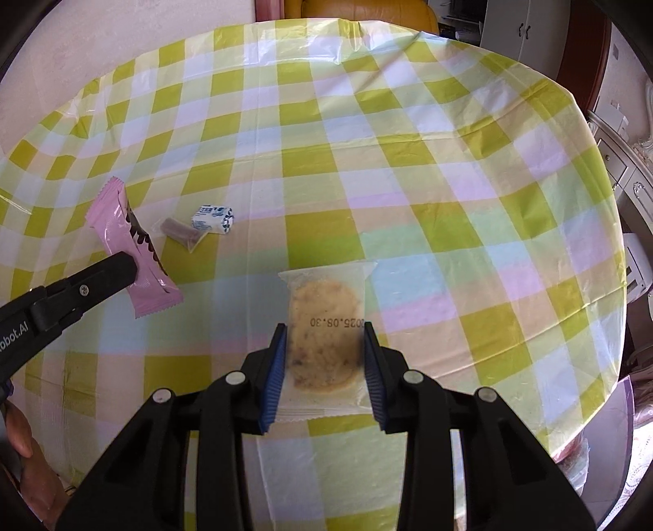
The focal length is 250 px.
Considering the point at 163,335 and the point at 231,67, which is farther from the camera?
the point at 231,67

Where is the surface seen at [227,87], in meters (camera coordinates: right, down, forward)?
(-0.160, -0.297, 0.309)

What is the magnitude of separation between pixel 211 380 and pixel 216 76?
447 mm

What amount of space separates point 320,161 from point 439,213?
0.436 feet

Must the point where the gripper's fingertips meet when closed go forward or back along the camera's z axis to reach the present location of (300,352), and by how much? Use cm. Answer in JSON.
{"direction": "back", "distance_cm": 2.1}

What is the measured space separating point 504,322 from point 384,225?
0.127 meters

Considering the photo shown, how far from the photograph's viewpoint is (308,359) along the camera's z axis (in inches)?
4.18

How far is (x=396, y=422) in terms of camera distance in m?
0.064

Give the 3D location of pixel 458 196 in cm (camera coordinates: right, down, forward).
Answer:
(13.5, -7.4, 22.2)

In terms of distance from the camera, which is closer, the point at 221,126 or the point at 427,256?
the point at 427,256

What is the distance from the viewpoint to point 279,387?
0.092 m

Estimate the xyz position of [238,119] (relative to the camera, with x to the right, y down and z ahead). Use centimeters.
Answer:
(-12.3, -21.2, 29.6)

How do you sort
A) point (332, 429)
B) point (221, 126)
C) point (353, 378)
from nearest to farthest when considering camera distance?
1. point (353, 378)
2. point (332, 429)
3. point (221, 126)

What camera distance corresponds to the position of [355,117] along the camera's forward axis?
288 mm

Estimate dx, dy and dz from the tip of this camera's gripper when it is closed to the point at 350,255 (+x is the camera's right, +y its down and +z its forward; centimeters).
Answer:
(1.8, -4.7, 5.8)

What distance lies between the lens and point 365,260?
0.603ft

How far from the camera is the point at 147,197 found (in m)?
0.231

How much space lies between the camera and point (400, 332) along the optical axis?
154 mm

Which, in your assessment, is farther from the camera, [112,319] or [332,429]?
[112,319]

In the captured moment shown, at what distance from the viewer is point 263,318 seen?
0.158m

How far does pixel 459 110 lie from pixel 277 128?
0.816 feet

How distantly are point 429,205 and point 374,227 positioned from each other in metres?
0.064

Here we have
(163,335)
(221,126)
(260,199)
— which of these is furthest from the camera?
(221,126)

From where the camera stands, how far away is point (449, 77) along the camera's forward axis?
27.2 cm

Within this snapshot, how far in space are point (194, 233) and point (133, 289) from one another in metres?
0.075

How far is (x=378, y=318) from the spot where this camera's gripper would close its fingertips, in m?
0.045

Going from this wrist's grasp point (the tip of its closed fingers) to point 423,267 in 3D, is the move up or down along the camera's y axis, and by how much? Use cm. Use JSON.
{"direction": "up", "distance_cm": 3.8}
